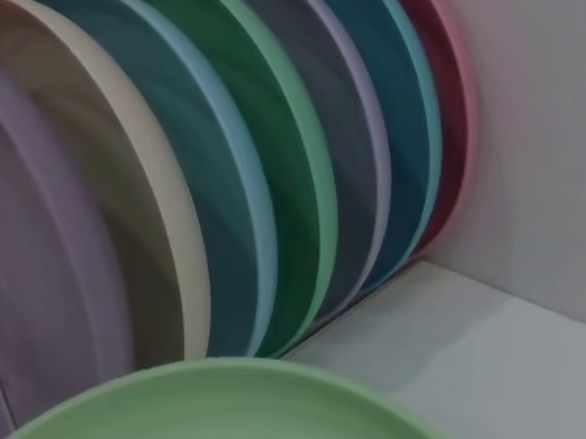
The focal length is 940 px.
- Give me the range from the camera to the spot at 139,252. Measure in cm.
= 34
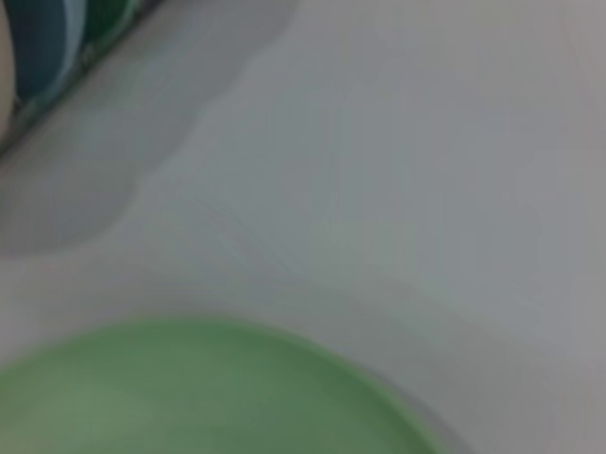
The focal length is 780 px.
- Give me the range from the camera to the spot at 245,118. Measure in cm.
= 32
